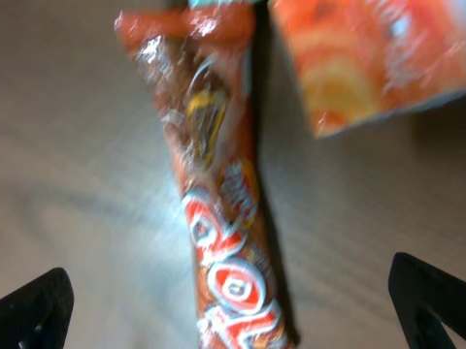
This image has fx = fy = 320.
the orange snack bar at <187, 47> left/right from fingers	Left by 13 mm.
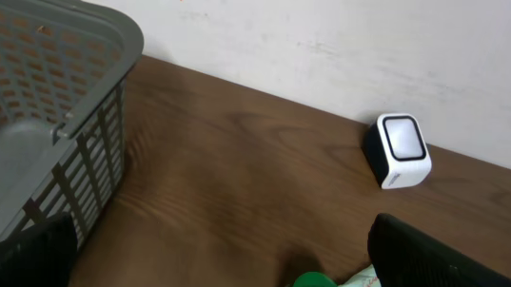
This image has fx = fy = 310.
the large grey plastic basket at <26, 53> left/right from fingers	Left by 267 mm.
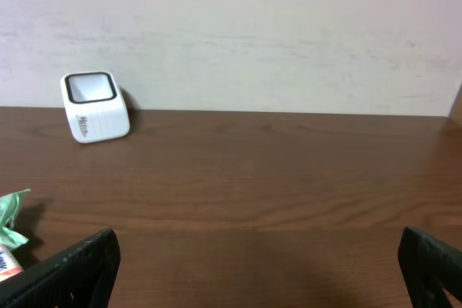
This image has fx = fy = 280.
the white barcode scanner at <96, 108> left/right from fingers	Left by 259 mm.
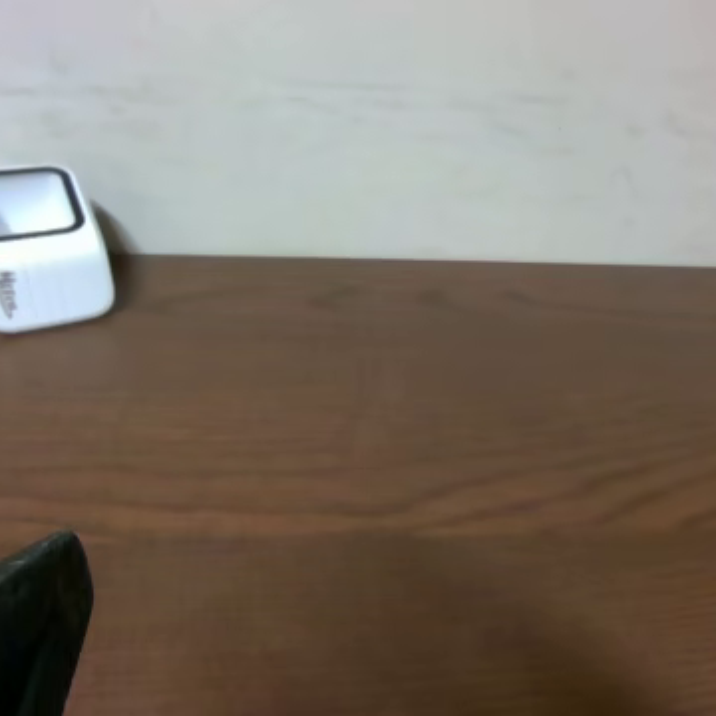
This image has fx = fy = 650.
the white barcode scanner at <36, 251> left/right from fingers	Left by 259 mm.
